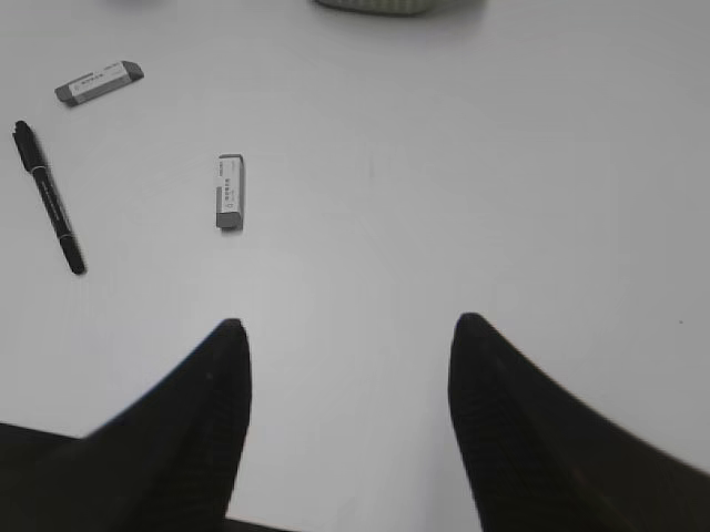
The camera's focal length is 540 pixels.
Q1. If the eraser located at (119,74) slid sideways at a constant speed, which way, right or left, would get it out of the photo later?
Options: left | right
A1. right

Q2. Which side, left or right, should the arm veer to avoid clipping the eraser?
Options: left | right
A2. right

